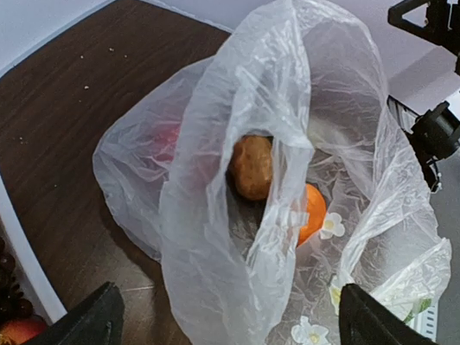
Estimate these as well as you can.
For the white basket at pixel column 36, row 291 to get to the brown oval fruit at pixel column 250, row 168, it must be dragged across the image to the right.
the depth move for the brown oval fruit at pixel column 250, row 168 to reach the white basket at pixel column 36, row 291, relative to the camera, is closer
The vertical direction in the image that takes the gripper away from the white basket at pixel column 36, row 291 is up.
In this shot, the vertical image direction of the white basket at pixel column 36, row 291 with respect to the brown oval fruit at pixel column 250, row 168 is down.
